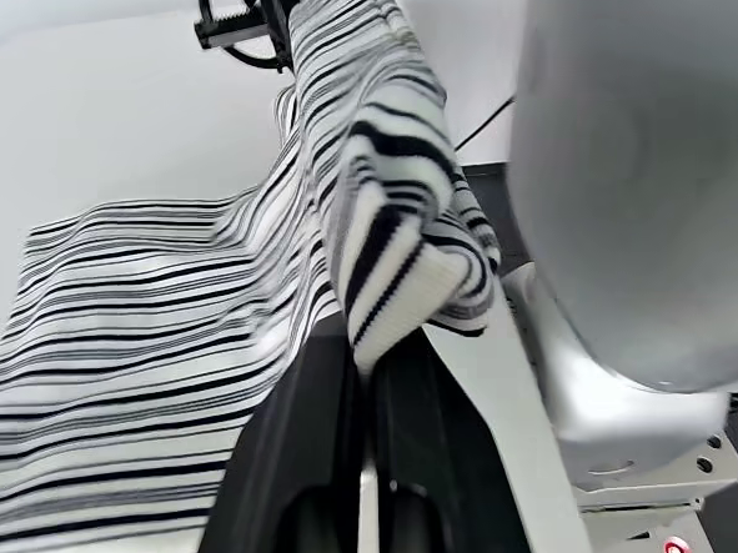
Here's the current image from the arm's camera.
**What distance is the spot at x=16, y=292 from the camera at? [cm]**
The depth is 24.3 cm.

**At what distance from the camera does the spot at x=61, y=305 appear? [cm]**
It's about 21.8 cm away.

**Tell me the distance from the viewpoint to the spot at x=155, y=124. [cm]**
About 41.2 cm from the camera.

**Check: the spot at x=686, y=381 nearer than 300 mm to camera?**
yes

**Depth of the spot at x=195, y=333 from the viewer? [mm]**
It's 197 mm away.

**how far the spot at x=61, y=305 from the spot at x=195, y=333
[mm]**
~87 mm

